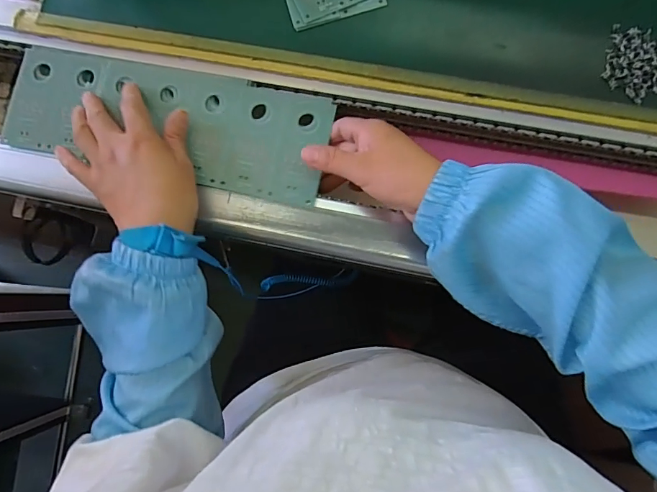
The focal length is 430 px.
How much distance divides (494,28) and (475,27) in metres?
0.019

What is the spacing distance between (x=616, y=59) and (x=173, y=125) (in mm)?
413

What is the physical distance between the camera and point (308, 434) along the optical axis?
0.915 ft

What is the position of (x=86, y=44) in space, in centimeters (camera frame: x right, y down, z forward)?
(-24.6, -20.5, 42.1)

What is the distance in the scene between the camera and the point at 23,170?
402 mm

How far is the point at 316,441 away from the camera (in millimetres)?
270

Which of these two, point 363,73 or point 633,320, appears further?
point 363,73

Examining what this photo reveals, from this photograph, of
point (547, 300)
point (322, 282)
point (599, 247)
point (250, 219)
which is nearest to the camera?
point (599, 247)

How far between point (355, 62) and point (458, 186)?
0.593ft

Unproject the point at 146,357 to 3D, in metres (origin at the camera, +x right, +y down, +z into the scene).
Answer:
(-0.145, 0.088, 0.336)

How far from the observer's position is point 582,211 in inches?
11.32

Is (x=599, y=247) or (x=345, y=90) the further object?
(x=345, y=90)

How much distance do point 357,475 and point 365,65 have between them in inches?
13.58

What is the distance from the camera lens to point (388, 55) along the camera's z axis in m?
0.416

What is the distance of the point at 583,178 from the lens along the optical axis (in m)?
0.503

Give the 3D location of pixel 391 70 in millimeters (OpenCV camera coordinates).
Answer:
(60, -169, 411)

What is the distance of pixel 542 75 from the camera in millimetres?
409

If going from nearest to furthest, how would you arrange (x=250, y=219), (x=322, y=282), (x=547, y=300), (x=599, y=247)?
(x=599, y=247) < (x=547, y=300) < (x=250, y=219) < (x=322, y=282)

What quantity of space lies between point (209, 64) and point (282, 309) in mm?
343

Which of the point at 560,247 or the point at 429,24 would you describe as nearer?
the point at 560,247

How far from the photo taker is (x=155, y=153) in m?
0.341

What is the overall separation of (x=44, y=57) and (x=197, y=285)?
0.967 ft

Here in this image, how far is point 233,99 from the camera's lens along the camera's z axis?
40.5 centimetres
